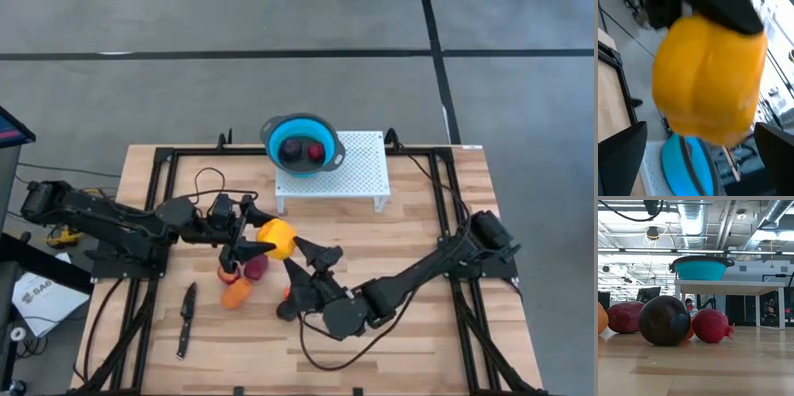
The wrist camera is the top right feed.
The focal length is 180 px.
How far are the fingers' ends from the yellow fruit at (709, 81)? (Unit: m) Roughly is fine. Answer: Approx. 0.03 metres.
